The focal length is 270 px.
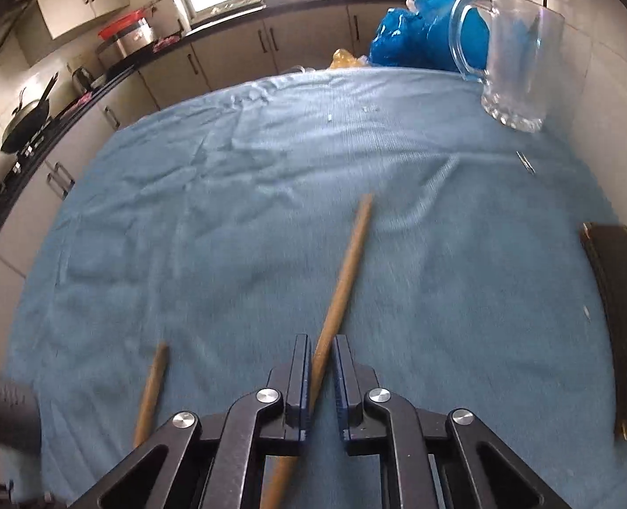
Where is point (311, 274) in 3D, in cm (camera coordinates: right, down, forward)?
(-0.1, 1.1, 15.5)

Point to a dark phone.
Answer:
(626,320)

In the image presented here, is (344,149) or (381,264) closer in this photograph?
(381,264)

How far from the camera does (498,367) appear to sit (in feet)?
0.35

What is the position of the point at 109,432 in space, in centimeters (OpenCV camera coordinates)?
(-14.1, 11.8, 11.4)

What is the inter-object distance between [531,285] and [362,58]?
0.71 m

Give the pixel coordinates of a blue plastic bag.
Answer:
[423, 29]

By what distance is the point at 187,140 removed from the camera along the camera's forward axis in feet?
0.90

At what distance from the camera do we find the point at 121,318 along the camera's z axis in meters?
0.16

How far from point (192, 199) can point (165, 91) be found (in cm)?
142.4

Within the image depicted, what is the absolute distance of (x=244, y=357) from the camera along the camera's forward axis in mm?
135

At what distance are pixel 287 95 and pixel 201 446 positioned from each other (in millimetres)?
337

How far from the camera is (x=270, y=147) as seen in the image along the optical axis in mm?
229

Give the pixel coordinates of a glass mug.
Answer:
[516, 56]

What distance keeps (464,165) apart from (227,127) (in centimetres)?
24.2

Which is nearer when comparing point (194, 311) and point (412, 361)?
point (412, 361)

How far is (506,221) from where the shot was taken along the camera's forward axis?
152 mm

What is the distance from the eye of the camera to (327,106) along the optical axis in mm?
257

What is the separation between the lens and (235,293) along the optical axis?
15.6cm
